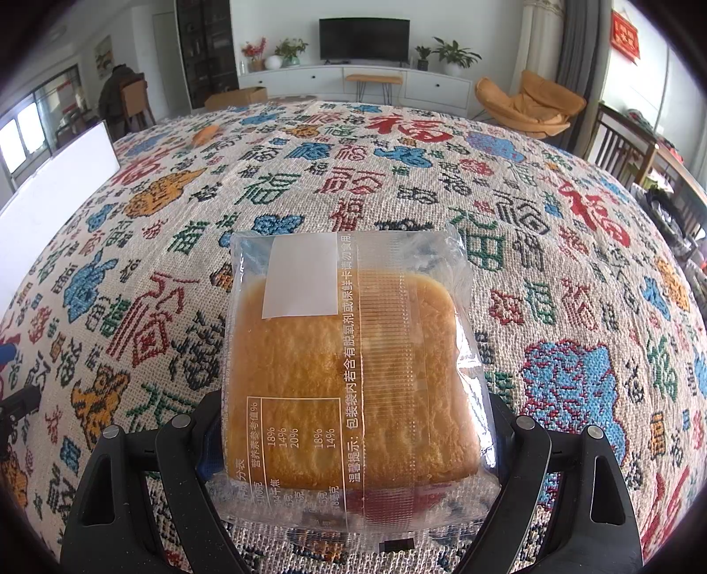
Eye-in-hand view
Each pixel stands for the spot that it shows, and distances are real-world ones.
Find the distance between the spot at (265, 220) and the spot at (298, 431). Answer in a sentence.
The spot at (298, 431) lies at a distance from the spot at (265, 220) of about 157 millimetres.
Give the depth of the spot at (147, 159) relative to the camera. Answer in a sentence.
The spot at (147, 159) appears at a camera distance of 310 millimetres.
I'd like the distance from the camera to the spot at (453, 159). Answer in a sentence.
The spot at (453, 159) appears at a camera distance of 254 millimetres.
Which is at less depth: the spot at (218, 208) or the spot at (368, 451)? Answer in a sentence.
Between the spot at (218, 208) and the spot at (368, 451), the one closer to the camera is the spot at (368, 451).
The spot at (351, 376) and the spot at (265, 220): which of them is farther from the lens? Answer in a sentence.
Between the spot at (351, 376) and the spot at (265, 220), the object deeper in the scene is the spot at (265, 220).
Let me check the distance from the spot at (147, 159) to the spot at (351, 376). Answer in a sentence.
Taking depth into account, the spot at (147, 159) and the spot at (351, 376) are 468 millimetres apart.
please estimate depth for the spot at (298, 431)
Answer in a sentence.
The spot at (298, 431) lies at roughly 63 millimetres from the camera.
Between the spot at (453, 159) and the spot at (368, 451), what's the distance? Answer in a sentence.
The straight-line distance between the spot at (453, 159) and the spot at (368, 451) is 287 millimetres.
